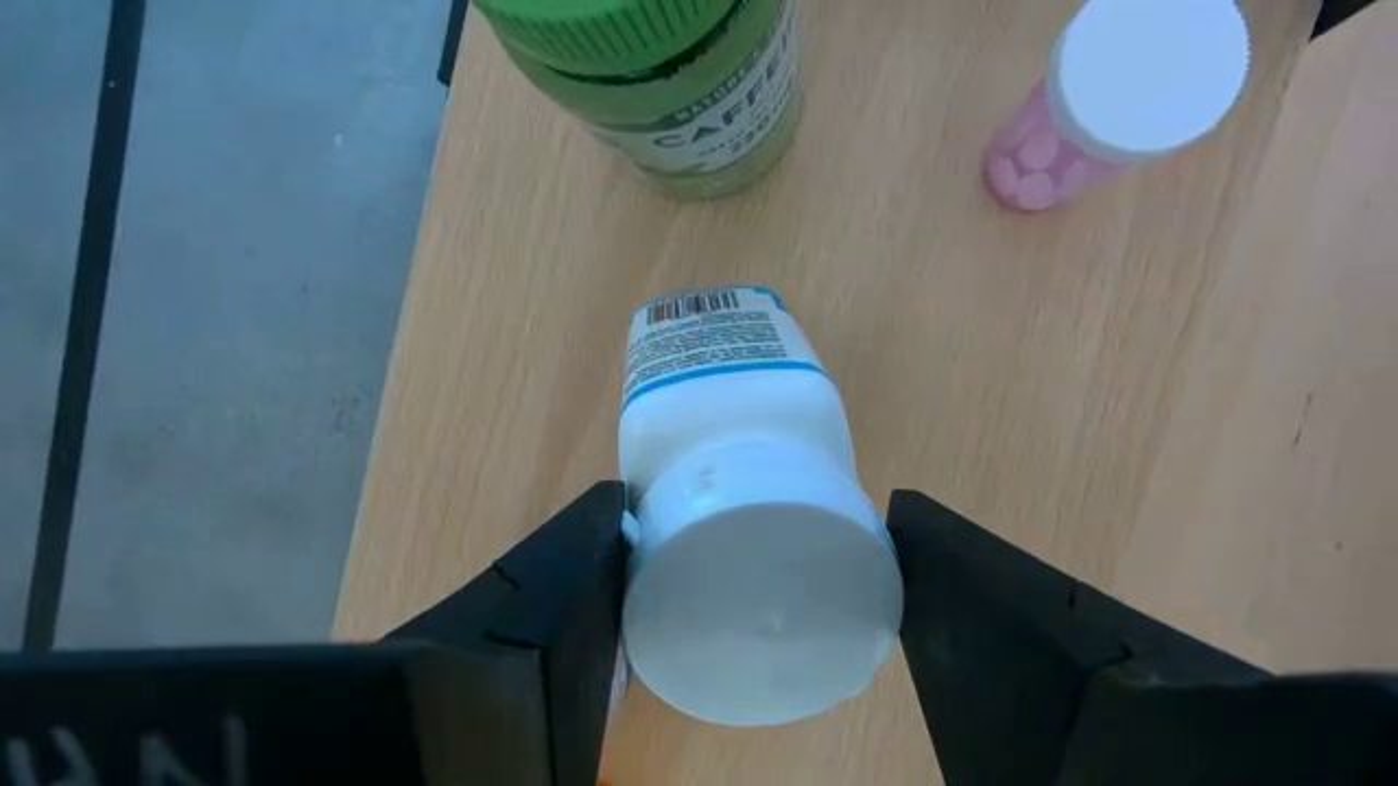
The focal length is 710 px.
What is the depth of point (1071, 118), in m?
0.110
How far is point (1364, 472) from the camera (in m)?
0.292
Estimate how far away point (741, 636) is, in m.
0.090
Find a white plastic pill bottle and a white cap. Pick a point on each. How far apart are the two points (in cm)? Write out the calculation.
White plastic pill bottle: pixel (765, 592), depth: about 8.8 cm
White cap: pixel (1147, 73), depth: about 10.6 cm
Gap in the image plane: about 9.5 cm
Depth gap = 10.6 - 8.8 = 1.8 cm
Straight-line distance = sqrt(gap in the image plane^2 + depth gap^2) = sqrt(9.5^2 + 1.8^2) = 9.7 cm
